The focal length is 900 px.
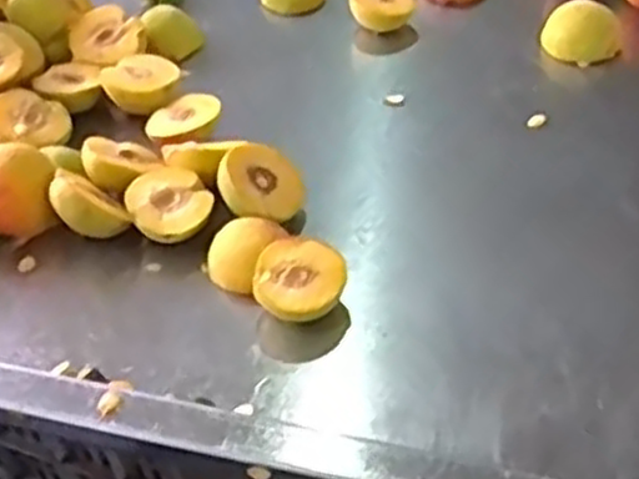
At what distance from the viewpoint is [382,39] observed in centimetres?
82.4

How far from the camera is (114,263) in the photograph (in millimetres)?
622

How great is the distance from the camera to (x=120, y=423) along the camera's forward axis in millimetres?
445

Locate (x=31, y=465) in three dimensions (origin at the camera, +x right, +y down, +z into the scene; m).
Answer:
(-0.270, 0.213, 0.840)

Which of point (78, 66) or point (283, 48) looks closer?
point (78, 66)

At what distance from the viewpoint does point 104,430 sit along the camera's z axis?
44.5cm

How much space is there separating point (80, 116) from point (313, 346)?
33.2cm

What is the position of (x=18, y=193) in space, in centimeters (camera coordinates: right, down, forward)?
(-20.2, -3.0, 60.7)

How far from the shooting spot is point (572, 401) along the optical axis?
1.643ft

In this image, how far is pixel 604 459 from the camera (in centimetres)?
46.8

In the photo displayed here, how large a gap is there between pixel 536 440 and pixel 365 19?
0.462 m

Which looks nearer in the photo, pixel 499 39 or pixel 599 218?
pixel 599 218

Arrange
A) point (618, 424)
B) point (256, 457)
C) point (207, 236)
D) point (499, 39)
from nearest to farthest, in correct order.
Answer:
point (256, 457) < point (618, 424) < point (207, 236) < point (499, 39)

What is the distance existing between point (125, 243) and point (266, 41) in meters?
0.319

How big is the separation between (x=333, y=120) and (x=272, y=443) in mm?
441

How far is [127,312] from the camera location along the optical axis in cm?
57.8

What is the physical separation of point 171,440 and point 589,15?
0.528 m

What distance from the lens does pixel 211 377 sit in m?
0.526

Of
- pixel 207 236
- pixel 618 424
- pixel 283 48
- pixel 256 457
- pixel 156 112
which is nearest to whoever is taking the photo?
pixel 256 457

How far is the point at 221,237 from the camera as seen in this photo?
595 mm

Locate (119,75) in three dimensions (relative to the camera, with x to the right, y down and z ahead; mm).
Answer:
(-163, -134, 741)

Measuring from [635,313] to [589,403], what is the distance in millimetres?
79

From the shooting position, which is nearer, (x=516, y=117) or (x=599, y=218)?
(x=599, y=218)
